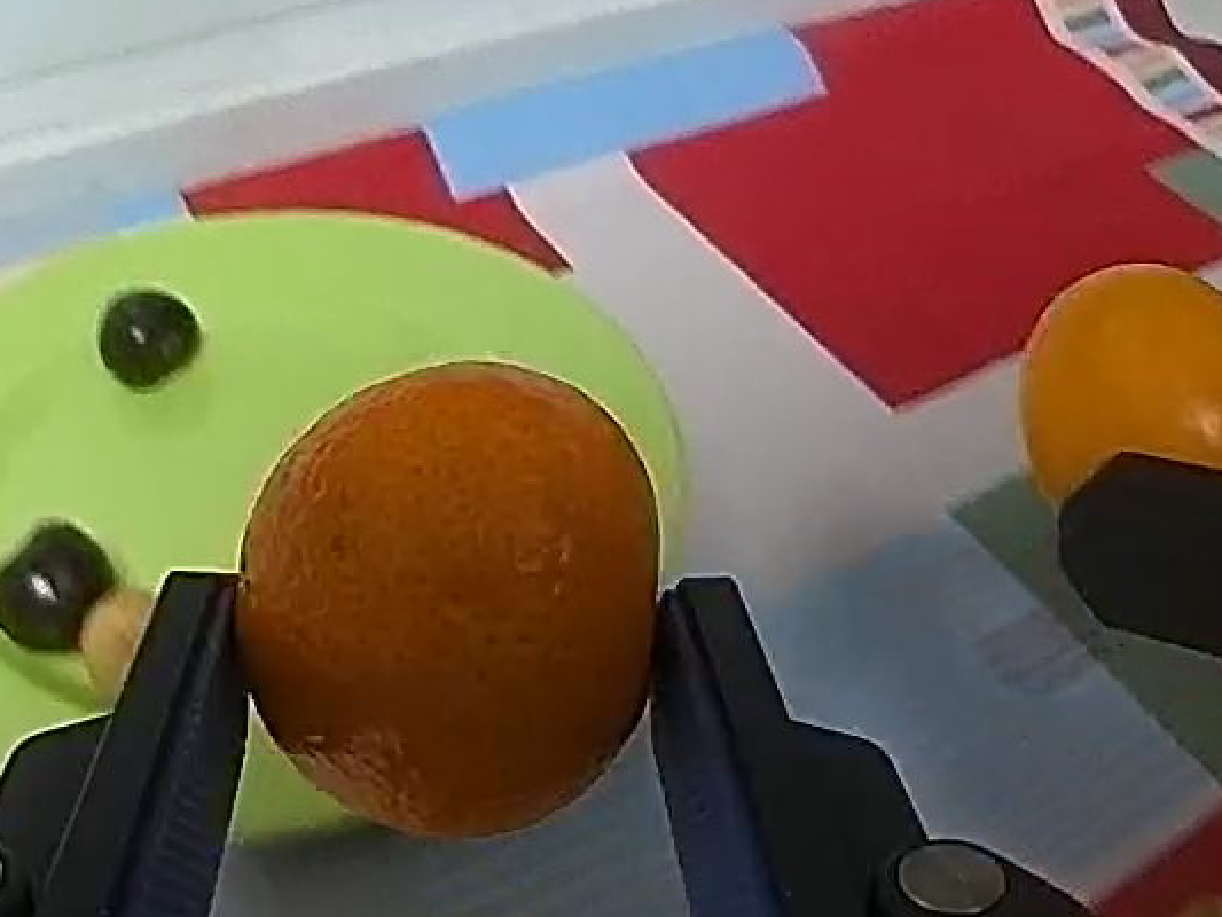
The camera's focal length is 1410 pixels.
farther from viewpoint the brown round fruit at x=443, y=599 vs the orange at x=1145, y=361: the orange
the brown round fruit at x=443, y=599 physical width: 32 mm
